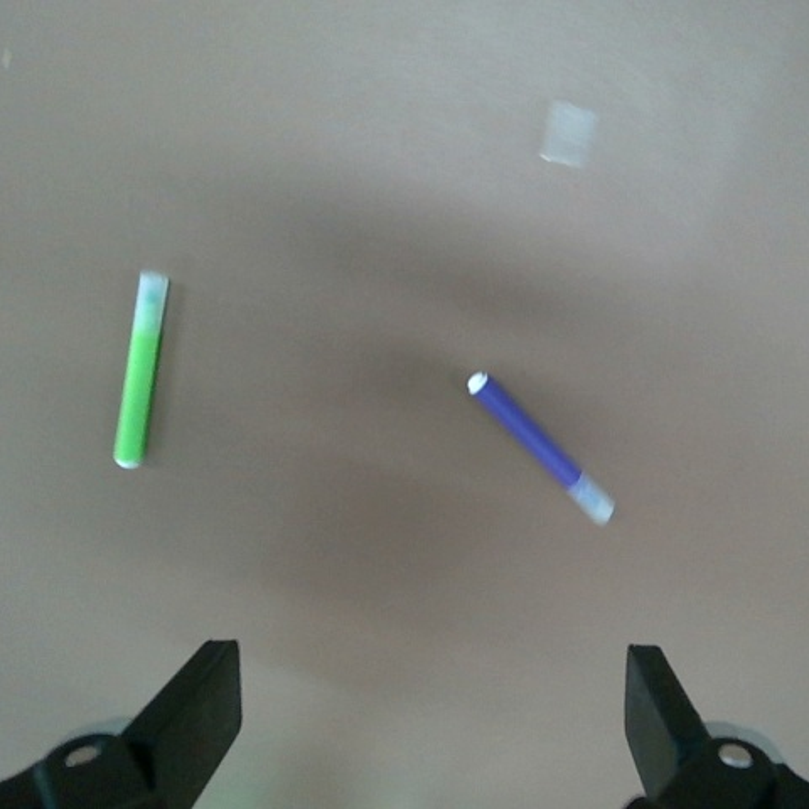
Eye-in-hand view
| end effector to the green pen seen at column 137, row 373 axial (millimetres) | 250 |
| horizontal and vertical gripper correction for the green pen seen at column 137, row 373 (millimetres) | left by 204, up by 65 |
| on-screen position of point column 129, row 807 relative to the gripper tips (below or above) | below |
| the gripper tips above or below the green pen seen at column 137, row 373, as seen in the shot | below |
